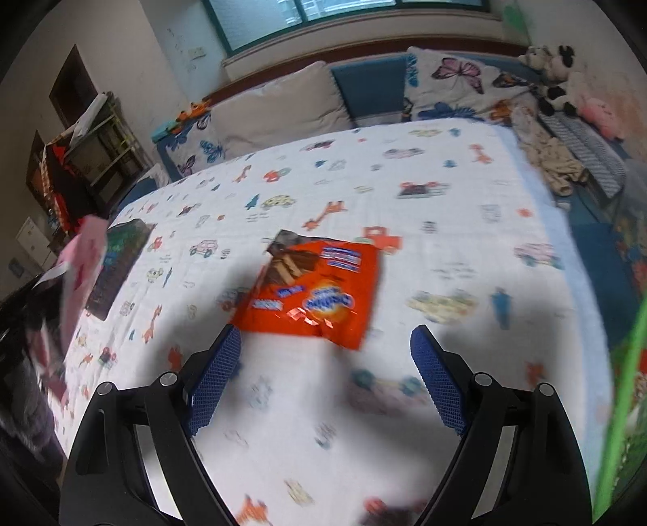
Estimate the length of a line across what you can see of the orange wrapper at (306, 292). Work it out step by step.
Real span ~ 8.0 cm
Opposite edges: (299, 336), (316, 237)
Apparent span = sqrt((316 - 299)**2 + (336 - 237)**2) = 100 px
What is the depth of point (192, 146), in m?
1.077
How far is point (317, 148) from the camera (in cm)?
37.2
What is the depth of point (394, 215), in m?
0.231
